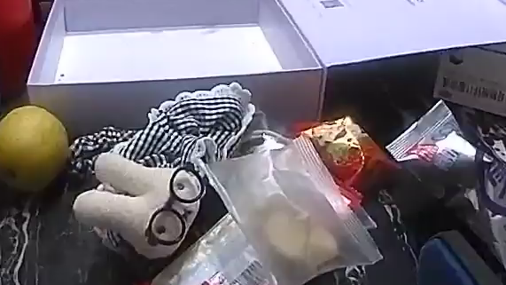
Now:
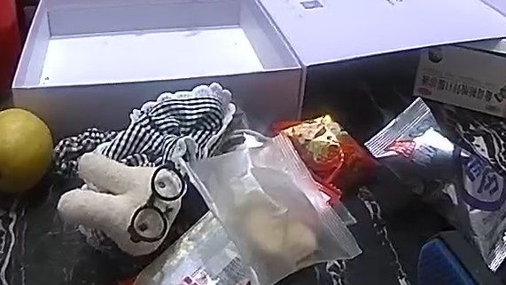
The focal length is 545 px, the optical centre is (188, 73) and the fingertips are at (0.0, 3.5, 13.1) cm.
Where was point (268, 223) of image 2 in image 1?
[289, 227]
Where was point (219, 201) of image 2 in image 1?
[238, 203]
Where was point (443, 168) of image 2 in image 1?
[465, 172]
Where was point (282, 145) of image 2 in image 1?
[302, 146]
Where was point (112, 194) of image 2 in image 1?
[130, 196]
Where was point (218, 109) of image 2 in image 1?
[237, 109]
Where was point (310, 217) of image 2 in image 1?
[331, 221]
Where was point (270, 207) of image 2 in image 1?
[291, 211]
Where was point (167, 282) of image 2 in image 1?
out of view
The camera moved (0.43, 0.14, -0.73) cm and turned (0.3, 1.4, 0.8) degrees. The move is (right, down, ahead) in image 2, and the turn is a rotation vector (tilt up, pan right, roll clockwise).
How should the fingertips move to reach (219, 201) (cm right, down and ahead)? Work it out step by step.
In image 1: (238, 203)
Lens distortion: small
Without the rotation = (238, 203) rotated by (-0.3, -1.4, -0.8) degrees = (226, 205)
Parallax in x = 226 - 219 = 7 px, too small to triangulate
Estimated depth: about 28.3 cm
Right of the camera: about 1.6 cm
Down from the camera: about 6.8 cm
From the fingertips = (right, down, depth) - fingertips = (1.6, 6.8, 28.3) - (0.0, 3.5, 13.1) = (1.6, 3.3, 15.2) cm
Would the fingertips close on that exact spot? no
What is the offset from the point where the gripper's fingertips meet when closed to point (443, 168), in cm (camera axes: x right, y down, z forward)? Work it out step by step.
In image 1: (465, 172)
Lens distortion: too large to triangulate
Estimated depth: about 32.0 cm
Right of the camera: about 16.4 cm
Down from the camera: about 6.1 cm
From the fingertips = (right, down, depth) - fingertips = (16.4, 6.1, 32.0) - (0.0, 3.5, 13.1) = (16.4, 2.6, 18.9) cm
Would the fingertips close on that exact spot? no
